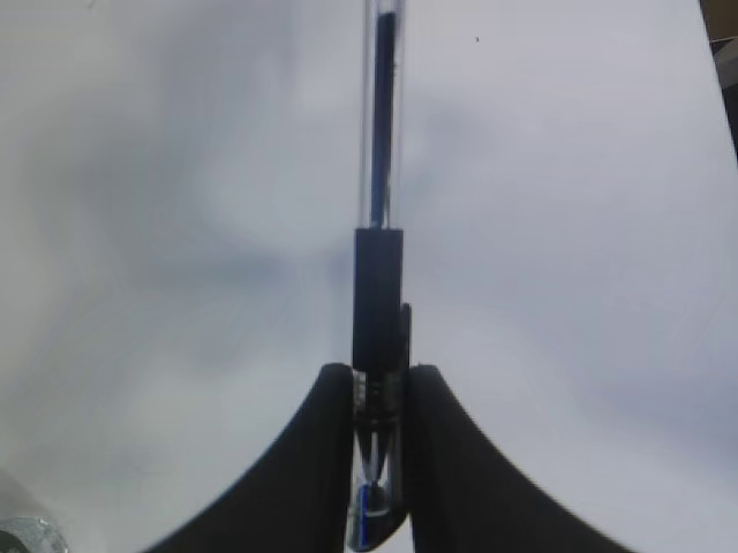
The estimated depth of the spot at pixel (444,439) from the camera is 87 mm.
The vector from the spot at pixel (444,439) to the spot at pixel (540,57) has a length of 239 mm.
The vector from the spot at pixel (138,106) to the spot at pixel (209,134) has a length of 48 mm.
